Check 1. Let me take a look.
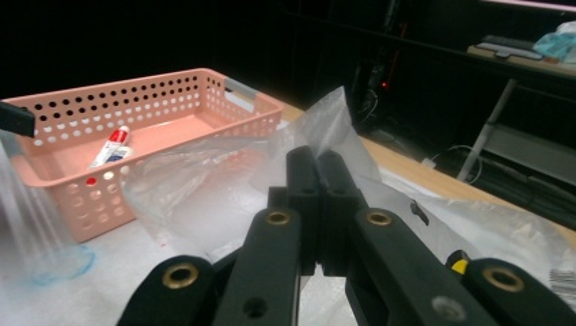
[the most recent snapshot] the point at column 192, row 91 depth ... 52.1 centimetres.
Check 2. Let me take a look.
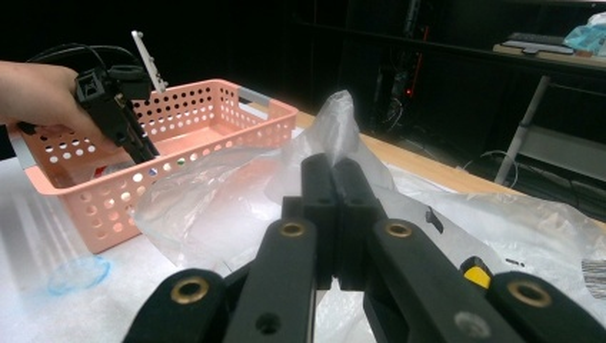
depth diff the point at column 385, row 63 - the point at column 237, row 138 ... 138.7 centimetres.
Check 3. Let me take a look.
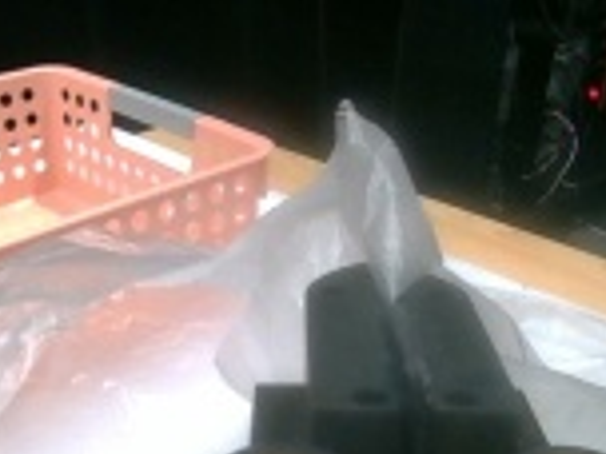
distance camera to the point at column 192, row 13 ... 153.3 centimetres.
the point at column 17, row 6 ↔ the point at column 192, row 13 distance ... 31.8 centimetres.
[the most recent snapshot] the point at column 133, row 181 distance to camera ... 52.1 centimetres.
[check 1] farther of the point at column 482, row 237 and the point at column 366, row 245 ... The point at column 482, row 237.
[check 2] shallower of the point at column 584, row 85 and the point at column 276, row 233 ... The point at column 276, row 233.
